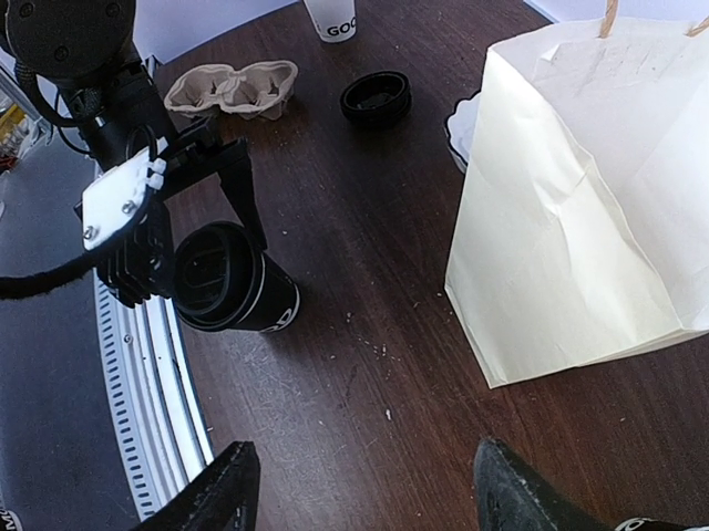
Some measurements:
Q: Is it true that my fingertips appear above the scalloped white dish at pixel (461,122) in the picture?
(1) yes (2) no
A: (2)
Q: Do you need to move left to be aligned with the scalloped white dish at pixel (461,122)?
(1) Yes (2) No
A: (2)
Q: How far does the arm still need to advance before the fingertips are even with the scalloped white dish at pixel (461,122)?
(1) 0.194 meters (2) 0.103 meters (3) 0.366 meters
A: (3)
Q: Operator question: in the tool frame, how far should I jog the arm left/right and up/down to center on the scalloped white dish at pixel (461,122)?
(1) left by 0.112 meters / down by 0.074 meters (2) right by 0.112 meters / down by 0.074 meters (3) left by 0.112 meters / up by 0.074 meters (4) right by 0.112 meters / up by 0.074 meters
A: (4)
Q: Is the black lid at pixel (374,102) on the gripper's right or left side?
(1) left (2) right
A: (2)
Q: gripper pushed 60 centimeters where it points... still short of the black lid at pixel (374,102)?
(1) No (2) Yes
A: (1)
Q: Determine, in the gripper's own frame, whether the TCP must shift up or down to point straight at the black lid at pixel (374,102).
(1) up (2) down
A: (1)
